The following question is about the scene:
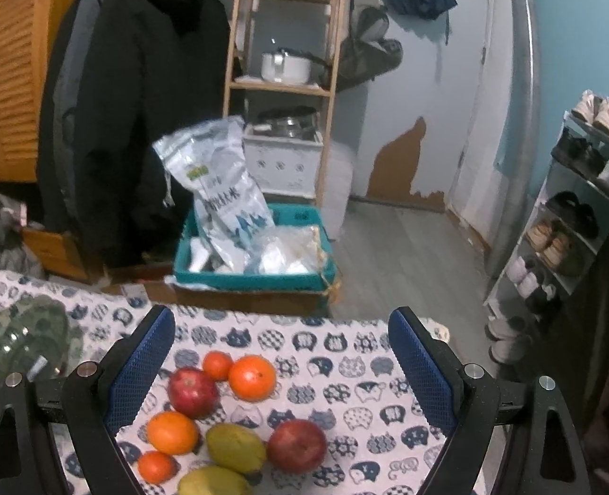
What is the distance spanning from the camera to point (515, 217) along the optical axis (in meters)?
1.144

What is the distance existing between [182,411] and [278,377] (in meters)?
0.154

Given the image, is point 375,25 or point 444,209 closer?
point 375,25

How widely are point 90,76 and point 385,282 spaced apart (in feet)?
4.088

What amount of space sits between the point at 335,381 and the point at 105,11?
2.964ft

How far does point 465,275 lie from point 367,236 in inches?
21.66

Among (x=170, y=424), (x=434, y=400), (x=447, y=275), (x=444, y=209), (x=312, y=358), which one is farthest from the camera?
(x=444, y=209)

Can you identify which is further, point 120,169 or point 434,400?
point 120,169

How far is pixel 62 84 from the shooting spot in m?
0.431

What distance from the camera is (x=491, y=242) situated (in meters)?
1.474

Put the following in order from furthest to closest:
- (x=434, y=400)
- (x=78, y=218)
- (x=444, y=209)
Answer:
1. (x=444, y=209)
2. (x=78, y=218)
3. (x=434, y=400)

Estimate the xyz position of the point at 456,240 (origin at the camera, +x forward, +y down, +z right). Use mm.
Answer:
(1568, -33, 908)

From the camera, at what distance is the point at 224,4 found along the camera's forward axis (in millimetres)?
756

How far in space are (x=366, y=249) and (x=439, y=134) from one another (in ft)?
2.866

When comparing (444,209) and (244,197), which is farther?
(444,209)

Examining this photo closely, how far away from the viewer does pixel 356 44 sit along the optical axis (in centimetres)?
67.6

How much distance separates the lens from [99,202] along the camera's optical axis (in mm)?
572

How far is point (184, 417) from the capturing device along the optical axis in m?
0.292

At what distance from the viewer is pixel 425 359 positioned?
0.084 meters

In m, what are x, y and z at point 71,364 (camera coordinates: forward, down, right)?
(0.317, 0.190, -0.353)

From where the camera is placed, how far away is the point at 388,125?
1509mm

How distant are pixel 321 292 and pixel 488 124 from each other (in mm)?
1519

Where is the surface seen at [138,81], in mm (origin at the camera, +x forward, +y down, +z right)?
(502, -373, -372)
